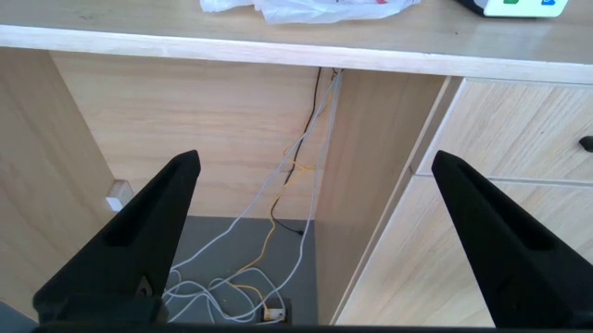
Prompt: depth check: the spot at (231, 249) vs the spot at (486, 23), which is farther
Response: The spot at (231, 249).

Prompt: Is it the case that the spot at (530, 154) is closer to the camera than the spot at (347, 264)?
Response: Yes.

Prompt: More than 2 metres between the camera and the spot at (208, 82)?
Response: No.

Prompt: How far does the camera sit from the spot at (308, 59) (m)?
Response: 0.263 metres.

